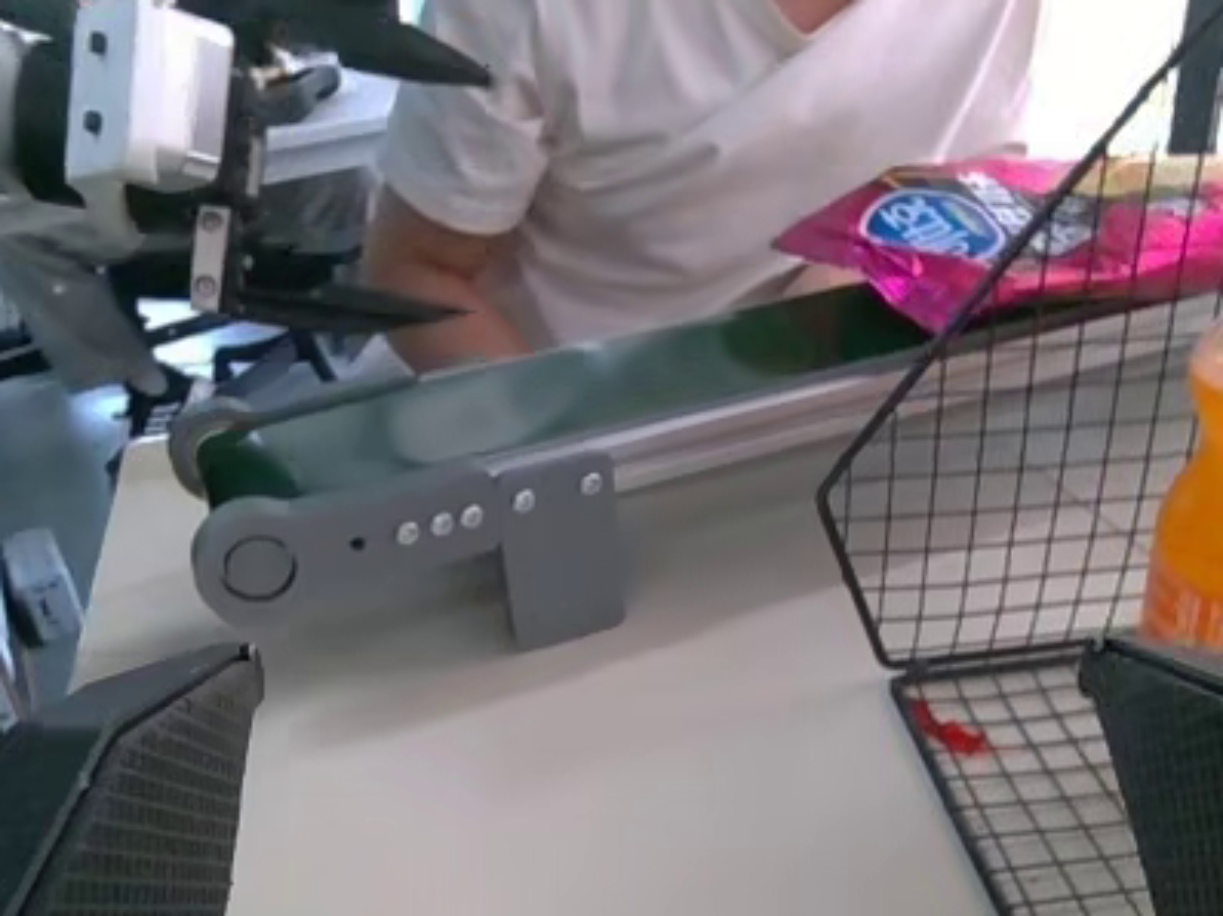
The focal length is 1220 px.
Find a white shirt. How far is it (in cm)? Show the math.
Pixel: (754, 44)
Edges: (394, 109), (1021, 109)
Span in pixels = 1021 - 394 = 627 px
True span ≈ 44.3 cm
Distance = focal length · true span / span in pixels = 1220 · 44.3 / 627 = 86.2 cm
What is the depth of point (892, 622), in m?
0.422
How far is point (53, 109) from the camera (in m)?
0.352
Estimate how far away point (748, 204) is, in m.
0.826
